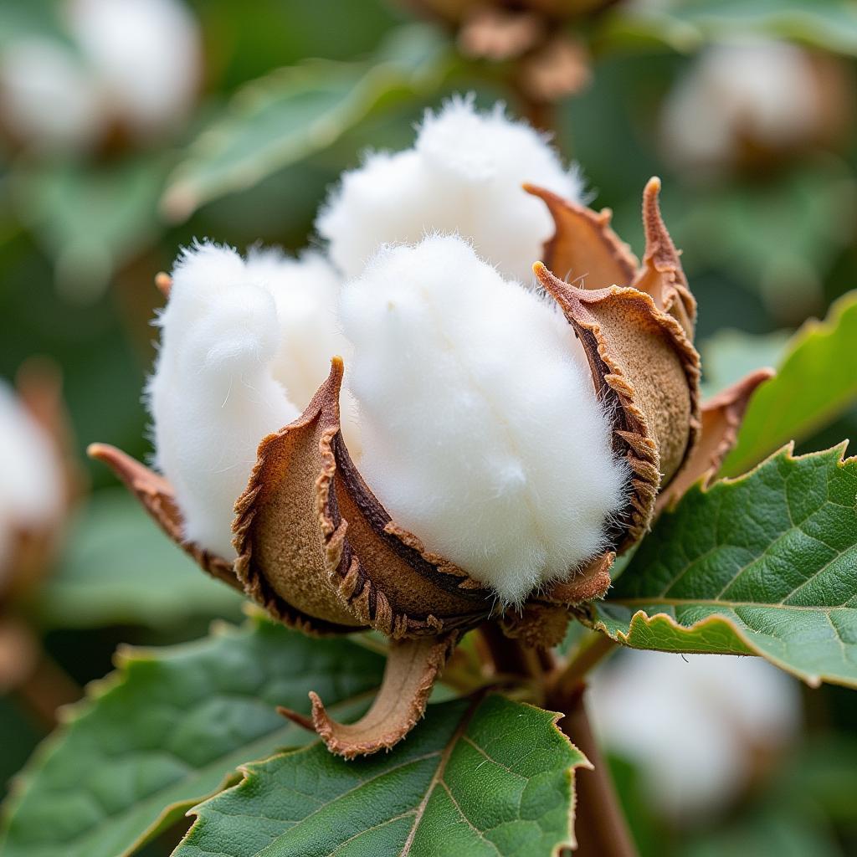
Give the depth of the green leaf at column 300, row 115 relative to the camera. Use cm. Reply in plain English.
The image puts the green leaf at column 300, row 115 at a depth of 26.1 centimeters.
